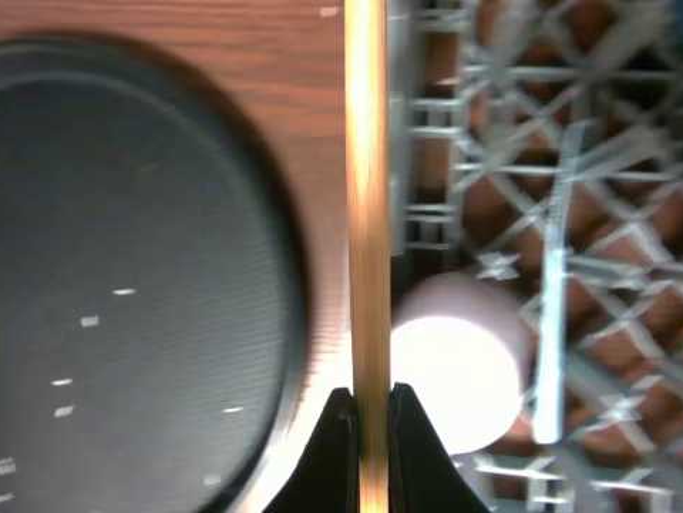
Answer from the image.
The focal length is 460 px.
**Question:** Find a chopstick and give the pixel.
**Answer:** 367,214

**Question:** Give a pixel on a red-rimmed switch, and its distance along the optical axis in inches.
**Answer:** No red-rimmed switch in view

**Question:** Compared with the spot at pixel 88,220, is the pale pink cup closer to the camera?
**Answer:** Yes

